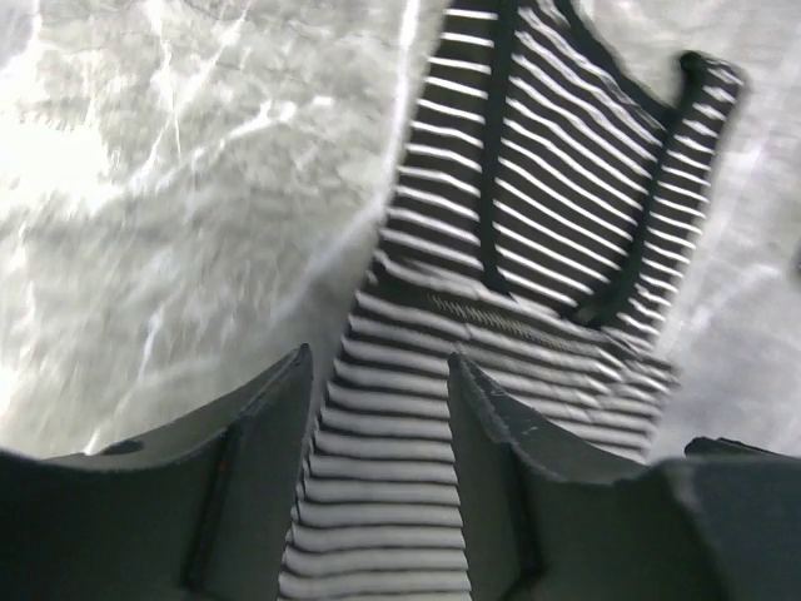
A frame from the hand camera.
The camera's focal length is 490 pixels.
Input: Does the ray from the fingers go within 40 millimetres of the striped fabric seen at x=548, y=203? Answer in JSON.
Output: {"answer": false}
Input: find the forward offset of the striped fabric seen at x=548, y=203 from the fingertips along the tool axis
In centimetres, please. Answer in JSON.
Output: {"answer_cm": 11.9}
